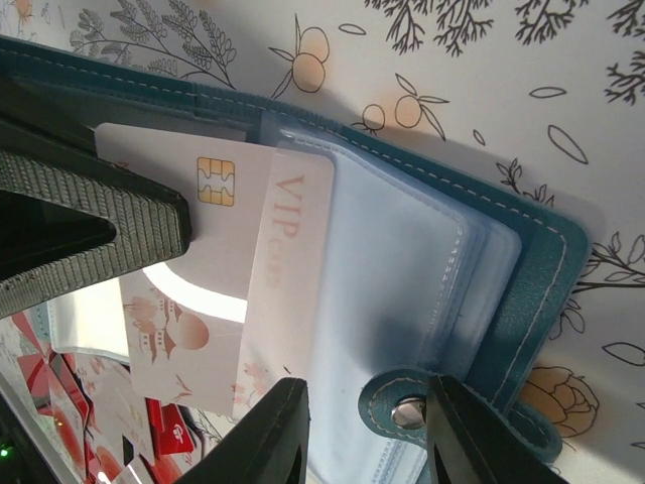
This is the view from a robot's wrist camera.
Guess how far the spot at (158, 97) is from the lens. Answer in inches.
4.5
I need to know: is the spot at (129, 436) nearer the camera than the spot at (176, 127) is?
no
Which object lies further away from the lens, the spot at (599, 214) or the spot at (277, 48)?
spot at (277, 48)
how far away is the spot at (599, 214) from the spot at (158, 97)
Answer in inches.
4.1
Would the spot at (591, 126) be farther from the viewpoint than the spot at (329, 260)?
no
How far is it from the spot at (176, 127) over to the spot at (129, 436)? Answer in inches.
8.0
